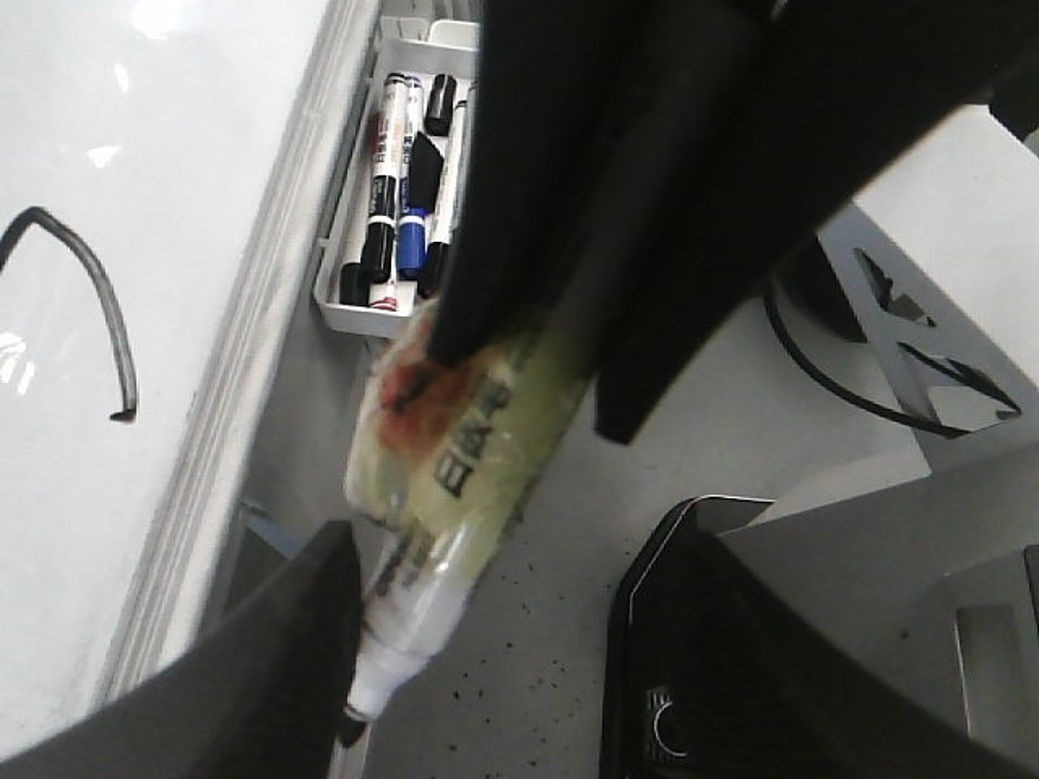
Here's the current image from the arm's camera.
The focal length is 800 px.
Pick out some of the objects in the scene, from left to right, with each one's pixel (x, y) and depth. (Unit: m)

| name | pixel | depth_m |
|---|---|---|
| whiteboard | [151, 129] | 0.239 |
| white plastic tray | [344, 242] | 0.440 |

